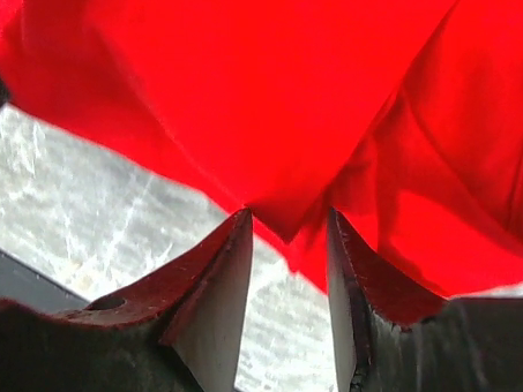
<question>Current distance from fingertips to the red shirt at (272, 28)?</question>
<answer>Approximately 2.4 inches.</answer>
